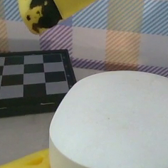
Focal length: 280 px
Looking at point x=5, y=124 and point x=95, y=128, the one further back is point x=5, y=124.
Relative to the camera, point x=135, y=42 is deeper than point x=34, y=1 by 56.2 cm.
Of point x=155, y=46 and point x=127, y=117, the lower depth value goes to point x=127, y=117.
The case at x=124, y=135 lies at a distance from point x=34, y=1 of about 9.4 cm.
The distance from the camera to the case at x=124, y=135 is 6.3 cm.
The range from the camera to point x=84, y=117 is 7.1 cm.
The straight-line distance between point x=84, y=117 and point x=5, y=124 is 46.3 cm.
distance from point x=127, y=117 to point x=155, y=46 is roughly 65.4 cm
